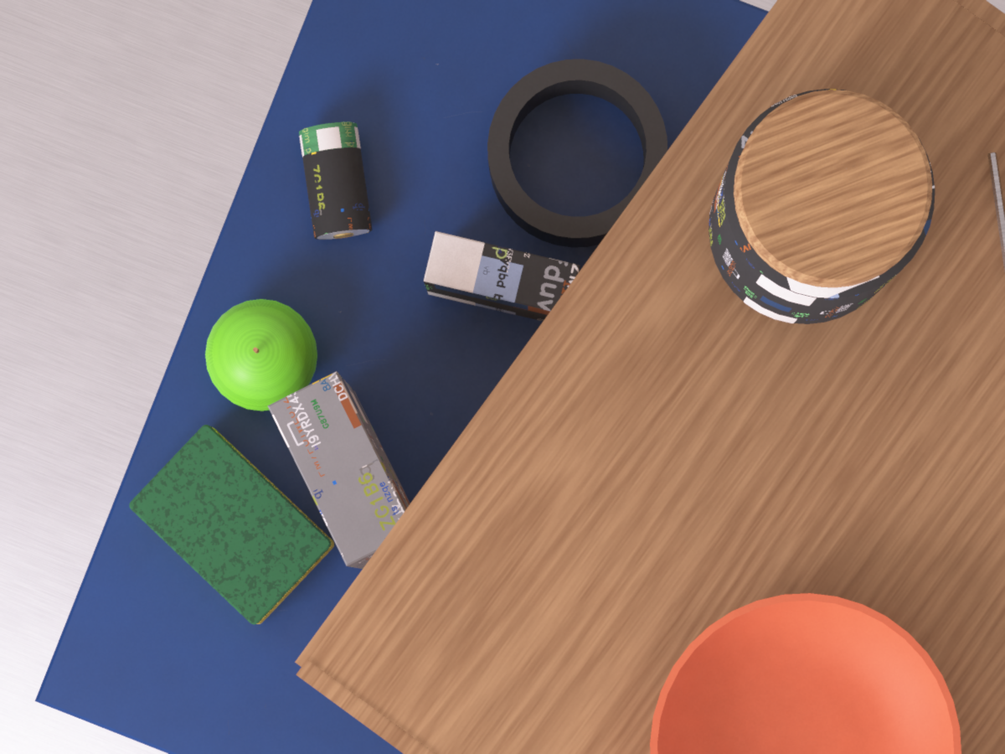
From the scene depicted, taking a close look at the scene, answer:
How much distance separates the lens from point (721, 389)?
4.445 feet

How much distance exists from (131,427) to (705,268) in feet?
3.981

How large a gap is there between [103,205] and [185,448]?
771mm

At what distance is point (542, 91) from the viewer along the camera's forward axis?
1784 mm

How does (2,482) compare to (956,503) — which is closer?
(956,503)

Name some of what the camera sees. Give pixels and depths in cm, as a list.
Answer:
- box (496, 276): 174.2 cm
- sponge (231, 524): 177.9 cm

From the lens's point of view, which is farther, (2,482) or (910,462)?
(2,482)

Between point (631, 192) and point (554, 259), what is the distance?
0.065 m

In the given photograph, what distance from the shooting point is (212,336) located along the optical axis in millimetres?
1777

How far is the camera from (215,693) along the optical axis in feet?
5.921

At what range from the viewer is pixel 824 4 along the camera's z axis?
1.366 metres

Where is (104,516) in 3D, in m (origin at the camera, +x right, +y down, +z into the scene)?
(-0.310, 0.108, 2.505)

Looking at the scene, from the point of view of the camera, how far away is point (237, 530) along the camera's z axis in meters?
1.779

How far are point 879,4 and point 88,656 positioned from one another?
2.196 ft

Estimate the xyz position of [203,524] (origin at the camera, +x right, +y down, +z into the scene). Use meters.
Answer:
(-0.165, 0.082, 1.780)

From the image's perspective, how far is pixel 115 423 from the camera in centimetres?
251.0

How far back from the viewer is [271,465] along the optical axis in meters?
1.813

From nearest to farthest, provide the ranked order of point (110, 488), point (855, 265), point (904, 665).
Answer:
point (855, 265), point (904, 665), point (110, 488)
